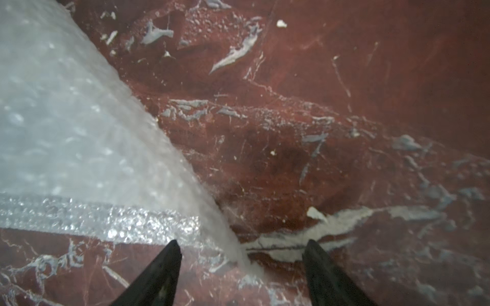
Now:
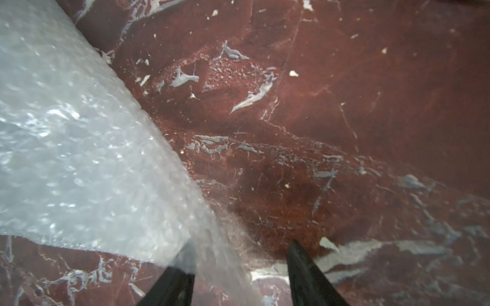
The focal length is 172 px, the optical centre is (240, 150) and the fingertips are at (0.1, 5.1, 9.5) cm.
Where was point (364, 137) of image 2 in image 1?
[358, 94]
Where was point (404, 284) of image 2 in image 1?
[394, 252]
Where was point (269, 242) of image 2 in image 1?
[253, 215]
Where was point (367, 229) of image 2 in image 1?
[357, 196]
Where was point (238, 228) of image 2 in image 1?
[219, 202]
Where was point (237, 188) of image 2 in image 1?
[218, 158]
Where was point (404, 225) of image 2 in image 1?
[397, 190]
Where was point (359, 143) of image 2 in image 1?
[352, 102]
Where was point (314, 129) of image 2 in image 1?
[303, 87]
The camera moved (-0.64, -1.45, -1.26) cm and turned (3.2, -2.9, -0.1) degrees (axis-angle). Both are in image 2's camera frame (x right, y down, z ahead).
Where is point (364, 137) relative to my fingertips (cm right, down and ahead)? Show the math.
Same point in image 1: (358, 94)
Lens distortion: small, but non-square pixels can throw off triangulation
Depth by eye ≈ 9.9 cm
Right of the camera = (x - centre x) · depth / focal length = (364 - 240) · 9.9 / 172 = 7.1 cm
Down from the camera = (y - centre y) · depth / focal length = (137 - 150) · 9.9 / 172 = -0.7 cm
From the fingertips = (right, down, depth) - fingertips = (7.1, -0.7, 9.9) - (0.1, 5.1, 9.5) = (7.0, -5.8, 0.4) cm
Between the fingers? no
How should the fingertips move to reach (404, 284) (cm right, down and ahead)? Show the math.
Same point in image 1: (394, 252)
Lens distortion: small
Without the rotation = (394, 252) rotated by (-3.2, 2.9, 0.1) degrees = (417, 271)
Shift in x = 417 - 404 = 13 px
Pixels from centre = 417 - 240 = 177 px
Depth = (focal length · move right - pixels from centre · move ahead) / shift = (172 · (-0.64) - 177 · (-1.26)) / 13 = (-110.08 - (-223.02)) / 13 = 112.94 / 13 = 8.7 cm
Right of the camera ≈ 8.3 cm
Down from the camera ≈ 6.3 cm
From the fingertips = (right, down, depth) - fingertips = (8.3, 6.3, 8.7) - (0.1, 5.1, 9.5) = (8.2, 1.2, -0.8) cm
Between the fingers? no
